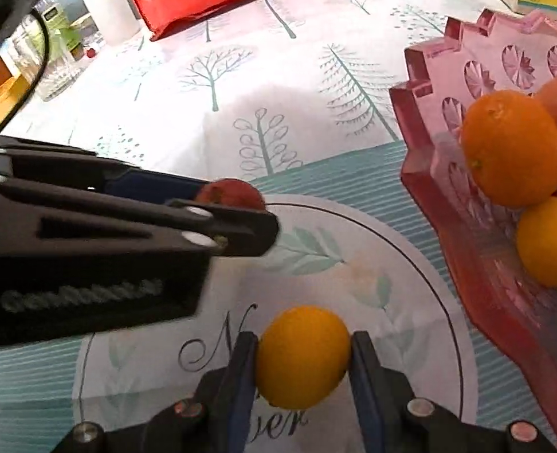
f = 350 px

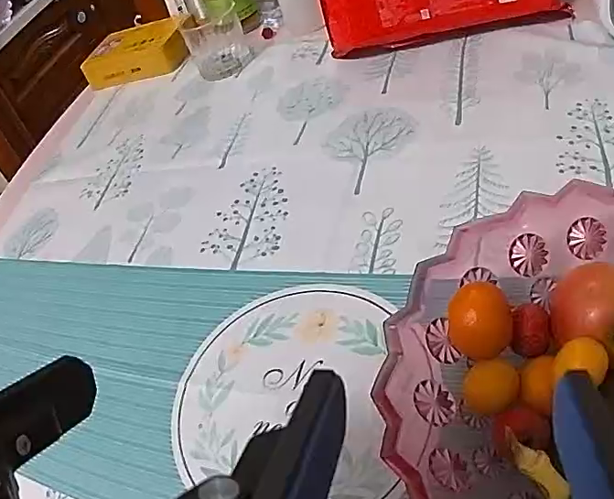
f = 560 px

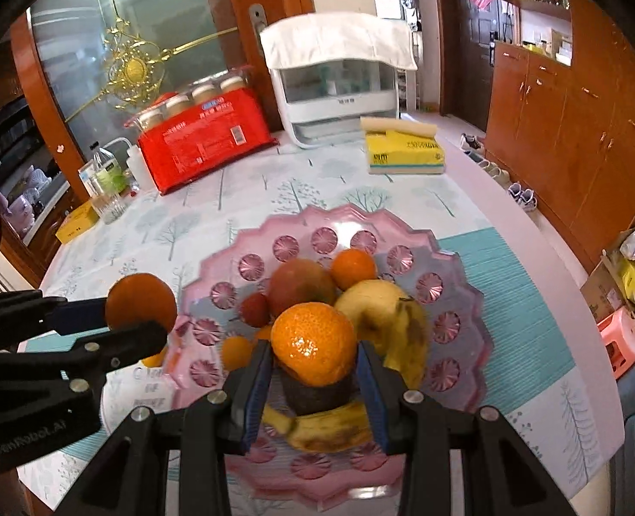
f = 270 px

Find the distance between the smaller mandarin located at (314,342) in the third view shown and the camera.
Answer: Close to 10.5cm.
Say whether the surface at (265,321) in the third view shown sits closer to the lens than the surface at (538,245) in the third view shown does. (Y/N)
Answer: Y
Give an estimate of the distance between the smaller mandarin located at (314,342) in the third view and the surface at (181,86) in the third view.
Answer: Looks like 76.2cm.
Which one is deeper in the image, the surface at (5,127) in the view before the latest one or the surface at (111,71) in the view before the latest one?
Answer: The surface at (5,127) in the view before the latest one is further.
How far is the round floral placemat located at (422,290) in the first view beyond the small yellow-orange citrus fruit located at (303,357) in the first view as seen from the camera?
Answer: Approximately 4.7cm.
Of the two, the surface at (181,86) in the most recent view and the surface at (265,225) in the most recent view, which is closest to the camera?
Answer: The nearer one is the surface at (265,225) in the most recent view.
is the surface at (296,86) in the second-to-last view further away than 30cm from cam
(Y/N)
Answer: Y
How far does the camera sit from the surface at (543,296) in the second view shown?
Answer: Somewhere near 35.2cm.
